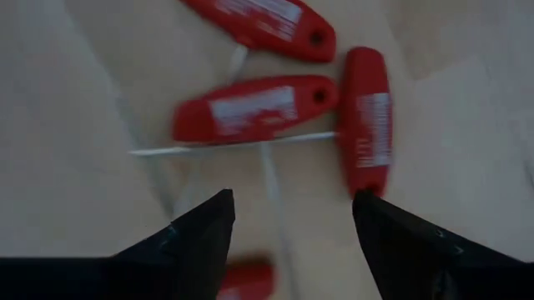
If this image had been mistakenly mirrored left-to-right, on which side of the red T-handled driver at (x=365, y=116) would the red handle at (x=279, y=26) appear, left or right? right
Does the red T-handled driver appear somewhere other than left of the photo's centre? yes
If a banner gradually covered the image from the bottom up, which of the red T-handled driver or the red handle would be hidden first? the red T-handled driver
